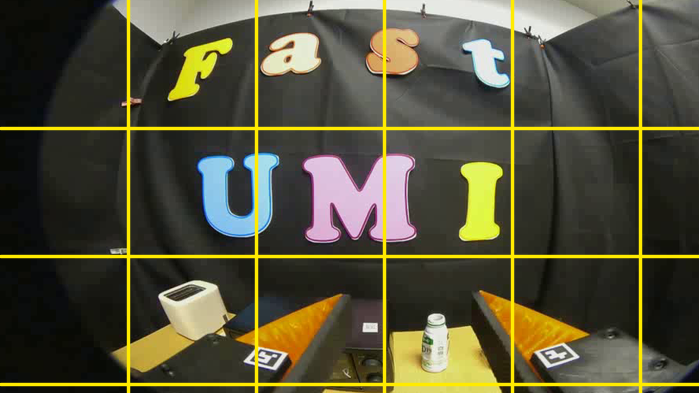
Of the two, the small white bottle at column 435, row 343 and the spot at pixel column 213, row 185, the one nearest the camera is the small white bottle at column 435, row 343.
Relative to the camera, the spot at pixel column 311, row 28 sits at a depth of 825 millimeters.
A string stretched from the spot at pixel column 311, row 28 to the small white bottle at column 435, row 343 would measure 1236 millimeters.
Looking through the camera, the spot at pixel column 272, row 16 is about 833 millimeters away.
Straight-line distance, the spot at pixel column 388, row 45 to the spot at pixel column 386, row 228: 770 millimeters.
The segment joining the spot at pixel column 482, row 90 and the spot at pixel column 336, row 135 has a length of 576 millimeters.
